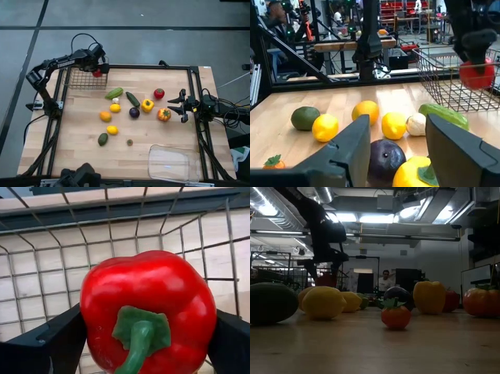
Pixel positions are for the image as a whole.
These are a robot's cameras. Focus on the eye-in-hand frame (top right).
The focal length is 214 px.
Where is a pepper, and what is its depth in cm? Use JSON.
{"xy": [476, 74], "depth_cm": 50.0}
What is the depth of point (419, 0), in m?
4.489
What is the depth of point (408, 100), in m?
0.648
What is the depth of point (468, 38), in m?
0.448
